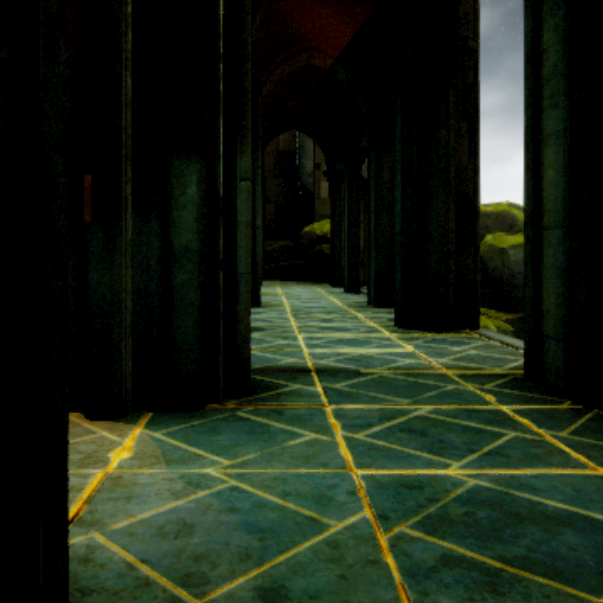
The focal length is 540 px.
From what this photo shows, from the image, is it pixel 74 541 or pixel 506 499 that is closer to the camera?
pixel 74 541

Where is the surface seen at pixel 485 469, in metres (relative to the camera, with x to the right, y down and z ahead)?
(0.76, 0.68, 2.36)

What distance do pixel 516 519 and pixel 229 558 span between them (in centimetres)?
98

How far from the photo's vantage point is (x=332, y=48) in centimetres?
873

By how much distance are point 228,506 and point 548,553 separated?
1.02 metres

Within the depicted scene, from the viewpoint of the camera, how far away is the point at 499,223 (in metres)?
16.9

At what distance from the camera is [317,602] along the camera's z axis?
1445 millimetres

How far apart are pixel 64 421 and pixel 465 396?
2954mm

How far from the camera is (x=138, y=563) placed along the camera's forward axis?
5.20 ft

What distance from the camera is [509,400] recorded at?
3.49 m

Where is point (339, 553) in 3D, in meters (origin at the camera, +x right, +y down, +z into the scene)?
(0.10, 0.73, 1.67)

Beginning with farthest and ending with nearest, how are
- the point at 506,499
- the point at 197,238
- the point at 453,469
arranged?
1. the point at 197,238
2. the point at 453,469
3. the point at 506,499

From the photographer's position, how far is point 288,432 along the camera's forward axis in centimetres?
278

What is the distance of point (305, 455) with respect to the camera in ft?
8.09

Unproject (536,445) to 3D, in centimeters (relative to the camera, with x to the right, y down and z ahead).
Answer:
(109, 66, 266)

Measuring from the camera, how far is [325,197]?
68.8ft

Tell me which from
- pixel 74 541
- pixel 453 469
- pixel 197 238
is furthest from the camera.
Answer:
pixel 197 238

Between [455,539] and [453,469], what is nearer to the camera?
[455,539]

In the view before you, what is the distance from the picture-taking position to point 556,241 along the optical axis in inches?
141

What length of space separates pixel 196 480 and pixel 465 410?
1.73 metres

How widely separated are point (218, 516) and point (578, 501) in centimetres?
130

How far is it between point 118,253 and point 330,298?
8.50 m
